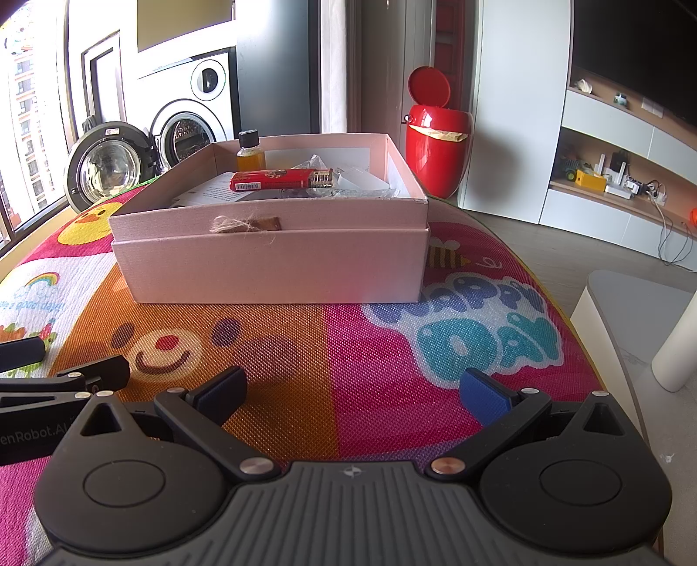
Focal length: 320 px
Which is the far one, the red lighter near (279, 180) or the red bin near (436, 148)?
the red bin
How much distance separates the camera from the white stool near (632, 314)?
0.370 m
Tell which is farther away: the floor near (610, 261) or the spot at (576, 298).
the floor near (610, 261)
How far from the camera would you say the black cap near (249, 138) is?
0.279 m
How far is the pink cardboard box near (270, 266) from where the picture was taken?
0.180 m
